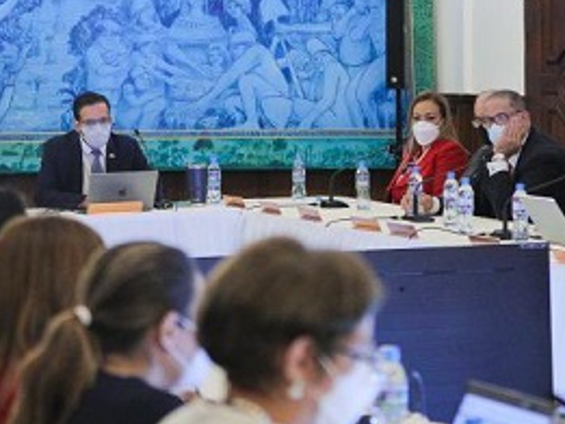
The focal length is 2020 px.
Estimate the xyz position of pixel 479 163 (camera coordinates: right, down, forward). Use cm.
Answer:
(87, -22, 894)

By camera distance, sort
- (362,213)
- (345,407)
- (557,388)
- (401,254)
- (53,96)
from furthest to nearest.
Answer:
1. (53,96)
2. (362,213)
3. (557,388)
4. (401,254)
5. (345,407)

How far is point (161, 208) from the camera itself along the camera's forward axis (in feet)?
30.3

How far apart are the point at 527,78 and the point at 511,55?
10.6 inches

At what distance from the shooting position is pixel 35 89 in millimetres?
11724

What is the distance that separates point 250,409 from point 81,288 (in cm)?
68

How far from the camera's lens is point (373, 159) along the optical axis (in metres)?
12.3

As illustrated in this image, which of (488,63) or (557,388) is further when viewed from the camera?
(488,63)

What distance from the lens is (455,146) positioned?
941 centimetres

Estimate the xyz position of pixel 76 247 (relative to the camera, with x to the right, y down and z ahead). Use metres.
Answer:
(-0.34, 0.06, 3.34)

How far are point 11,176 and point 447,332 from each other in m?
6.71

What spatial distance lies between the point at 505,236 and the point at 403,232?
0.41 meters

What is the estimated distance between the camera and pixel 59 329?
2950mm

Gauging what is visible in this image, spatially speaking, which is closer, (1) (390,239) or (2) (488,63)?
(1) (390,239)

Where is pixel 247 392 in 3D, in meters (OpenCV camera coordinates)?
(-0.04, 0.22, 2.44)

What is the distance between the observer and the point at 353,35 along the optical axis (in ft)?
40.0

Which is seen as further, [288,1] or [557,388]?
[288,1]

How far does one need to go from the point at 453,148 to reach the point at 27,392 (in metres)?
6.60

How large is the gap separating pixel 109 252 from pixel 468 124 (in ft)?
30.6

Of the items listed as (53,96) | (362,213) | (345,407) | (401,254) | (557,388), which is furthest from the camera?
(53,96)

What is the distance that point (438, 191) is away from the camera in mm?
9377

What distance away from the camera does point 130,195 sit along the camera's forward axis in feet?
30.1

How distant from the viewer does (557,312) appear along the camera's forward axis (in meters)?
6.71
